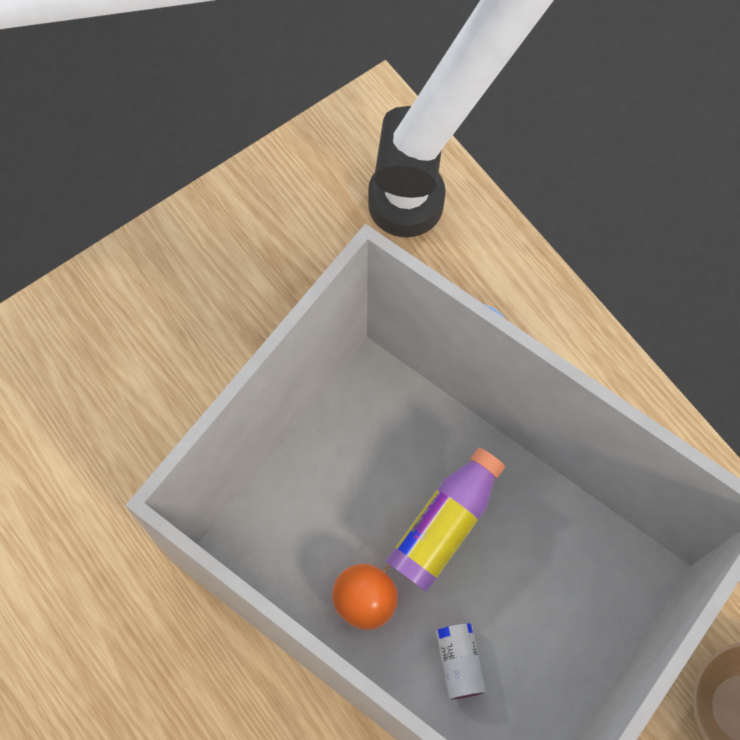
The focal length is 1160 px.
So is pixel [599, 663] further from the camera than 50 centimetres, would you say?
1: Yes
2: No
1: Yes
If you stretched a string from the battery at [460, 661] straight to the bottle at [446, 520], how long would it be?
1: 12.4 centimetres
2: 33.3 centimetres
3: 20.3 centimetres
1: 12.4 centimetres
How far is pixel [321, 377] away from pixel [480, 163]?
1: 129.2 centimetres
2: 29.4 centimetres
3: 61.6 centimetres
1: 129.2 centimetres
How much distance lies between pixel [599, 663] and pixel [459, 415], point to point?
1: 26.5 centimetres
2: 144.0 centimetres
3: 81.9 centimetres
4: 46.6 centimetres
1: 26.5 centimetres
